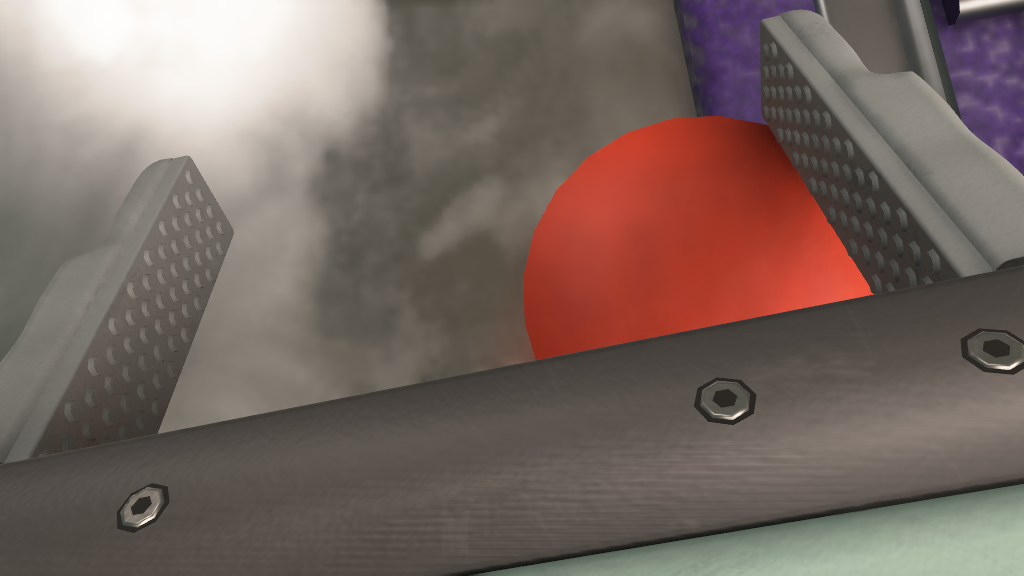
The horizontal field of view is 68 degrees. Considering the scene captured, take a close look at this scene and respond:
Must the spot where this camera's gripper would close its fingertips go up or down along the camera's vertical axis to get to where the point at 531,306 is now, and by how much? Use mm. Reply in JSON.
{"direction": "down", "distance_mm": 34}

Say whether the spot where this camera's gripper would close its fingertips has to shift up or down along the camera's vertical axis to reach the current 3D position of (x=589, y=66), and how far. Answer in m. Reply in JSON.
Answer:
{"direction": "up", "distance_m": 0.038}

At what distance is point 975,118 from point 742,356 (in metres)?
0.183

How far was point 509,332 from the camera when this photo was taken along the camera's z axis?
22.3cm

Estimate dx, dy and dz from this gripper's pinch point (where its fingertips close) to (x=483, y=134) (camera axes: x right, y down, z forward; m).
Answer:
(-0.002, -0.017, 0.083)

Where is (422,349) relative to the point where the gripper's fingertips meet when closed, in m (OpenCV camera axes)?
(-0.019, 0.049, 0.075)

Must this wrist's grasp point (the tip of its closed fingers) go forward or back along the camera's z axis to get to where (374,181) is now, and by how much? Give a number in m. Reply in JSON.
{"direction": "forward", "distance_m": 0.084}

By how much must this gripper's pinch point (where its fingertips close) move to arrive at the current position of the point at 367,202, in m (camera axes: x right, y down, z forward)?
(-0.037, 0.004, 0.083)

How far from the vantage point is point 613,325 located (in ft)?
0.452

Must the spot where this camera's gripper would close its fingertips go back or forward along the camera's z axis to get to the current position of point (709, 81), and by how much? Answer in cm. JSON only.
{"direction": "forward", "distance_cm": 6.4}

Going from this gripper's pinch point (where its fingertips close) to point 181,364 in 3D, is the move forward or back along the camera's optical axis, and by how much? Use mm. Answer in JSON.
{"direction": "back", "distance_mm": 18}

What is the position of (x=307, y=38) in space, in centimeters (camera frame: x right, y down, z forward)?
(-6.6, -8.0, 24.3)

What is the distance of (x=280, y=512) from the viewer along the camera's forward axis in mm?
62

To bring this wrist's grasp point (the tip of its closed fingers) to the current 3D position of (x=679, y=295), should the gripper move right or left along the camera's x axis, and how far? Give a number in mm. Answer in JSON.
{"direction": "right", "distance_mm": 38}

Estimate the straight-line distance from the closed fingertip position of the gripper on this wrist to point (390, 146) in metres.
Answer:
0.092

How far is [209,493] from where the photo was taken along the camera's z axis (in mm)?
65

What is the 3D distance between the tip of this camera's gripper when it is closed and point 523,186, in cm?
8.0

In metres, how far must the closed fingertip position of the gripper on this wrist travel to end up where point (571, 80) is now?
0.093

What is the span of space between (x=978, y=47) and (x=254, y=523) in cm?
22.4

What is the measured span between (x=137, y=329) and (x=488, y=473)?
0.084 metres
